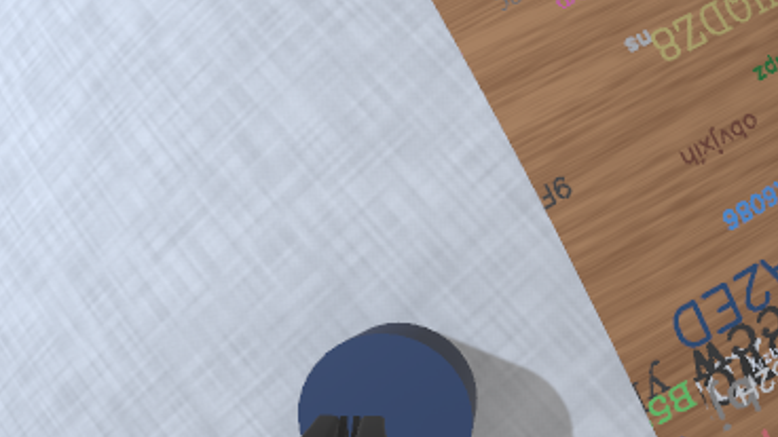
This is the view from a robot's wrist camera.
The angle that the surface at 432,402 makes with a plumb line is 90°.
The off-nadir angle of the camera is 10°.
